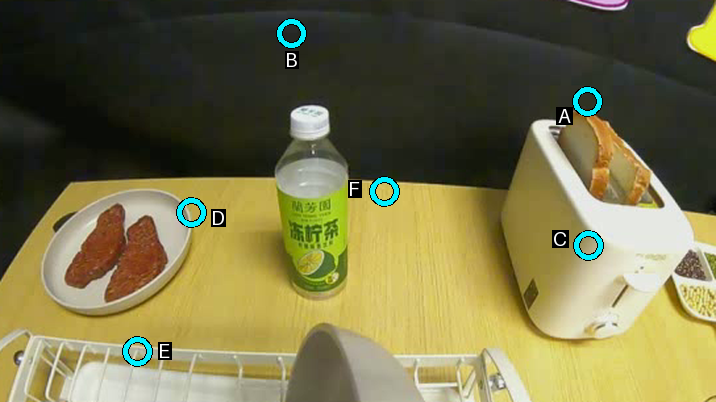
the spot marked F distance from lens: 59.3 cm
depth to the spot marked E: 30.3 cm
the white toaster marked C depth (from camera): 30.8 cm
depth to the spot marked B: 50.8 cm
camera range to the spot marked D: 54.4 cm
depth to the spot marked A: 58.7 cm
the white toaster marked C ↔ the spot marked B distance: 44.1 cm
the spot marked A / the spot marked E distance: 68.1 cm
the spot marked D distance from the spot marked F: 26.3 cm
